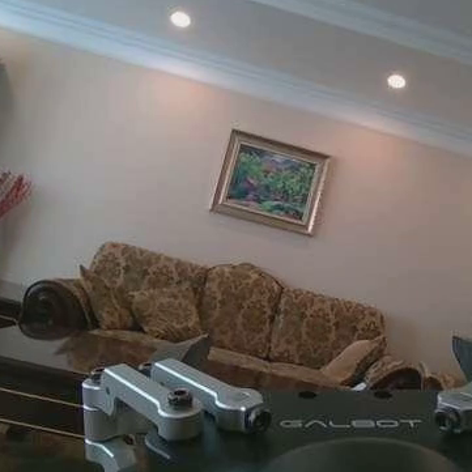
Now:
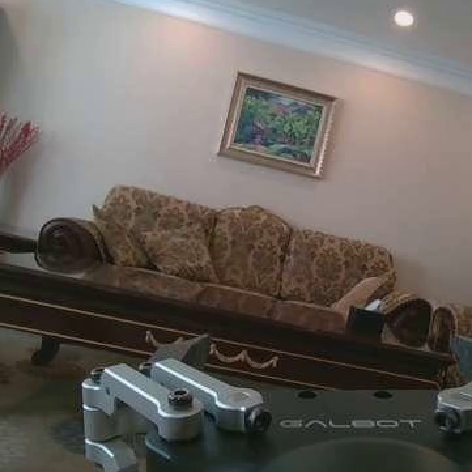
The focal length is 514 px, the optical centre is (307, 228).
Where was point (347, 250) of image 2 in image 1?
[337, 310]
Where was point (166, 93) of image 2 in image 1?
[160, 149]
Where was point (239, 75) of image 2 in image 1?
[234, 132]
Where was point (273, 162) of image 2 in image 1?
[266, 219]
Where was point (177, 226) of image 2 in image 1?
[166, 285]
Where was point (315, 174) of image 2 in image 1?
[307, 231]
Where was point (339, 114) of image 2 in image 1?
[332, 171]
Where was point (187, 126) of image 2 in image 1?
[180, 181]
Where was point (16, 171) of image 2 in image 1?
[6, 225]
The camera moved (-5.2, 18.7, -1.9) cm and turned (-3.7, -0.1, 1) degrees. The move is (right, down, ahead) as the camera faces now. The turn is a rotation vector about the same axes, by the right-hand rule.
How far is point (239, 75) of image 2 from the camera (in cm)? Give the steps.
Match in image 1: (234, 132)
Lens distortion: small
With the camera's turn undone = (234, 132) rotated by (3.7, 0.1, -1) degrees = (232, 99)
Disparity in y = 99 − 75 = 24 px
Pixels from centre = 99 − 228 = -129 px
Depth = (focal length × move down − pixels from centre × move ahead) / disparity = (514 × 18.7 − (-129) × (-1.9)) / 24 = (9611.8 − 245.1) / 24 = 9366.7 / 24 = 390.3 cm
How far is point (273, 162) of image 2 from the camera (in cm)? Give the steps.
Match in image 1: (266, 219)
Lens distortion: small
With the camera's turn undone = (266, 219) rotated by (3.7, 0.1, -1) degrees = (266, 186)
Disparity in y = 186 − 162 = 24 px
Pixels from centre = 186 − 228 = -42 px
Depth = (focal length × move down − pixels from centre × move ahead) / disparity = (514 × 18.7 − (-42) × (-1.9)) / 24 = (9611.8 − 79.8) / 24 = 9532 / 24 = 397.2 cm
